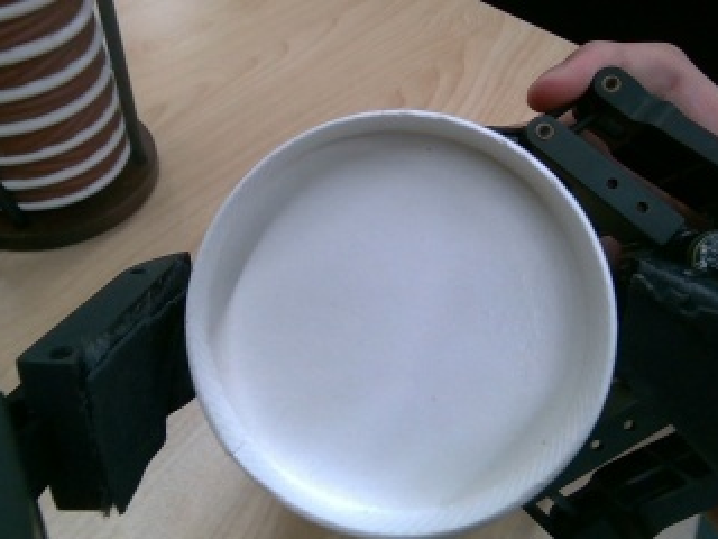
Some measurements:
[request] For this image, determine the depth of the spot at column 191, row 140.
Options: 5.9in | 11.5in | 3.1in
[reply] 11.5in
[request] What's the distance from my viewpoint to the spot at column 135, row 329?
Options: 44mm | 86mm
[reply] 86mm
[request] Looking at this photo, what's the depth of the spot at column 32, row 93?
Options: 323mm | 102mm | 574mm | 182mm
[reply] 182mm
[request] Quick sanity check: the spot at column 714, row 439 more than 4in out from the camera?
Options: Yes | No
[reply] No
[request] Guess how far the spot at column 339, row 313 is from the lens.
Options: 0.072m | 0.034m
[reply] 0.072m
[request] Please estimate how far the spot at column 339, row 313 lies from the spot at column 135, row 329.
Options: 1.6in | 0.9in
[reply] 1.6in
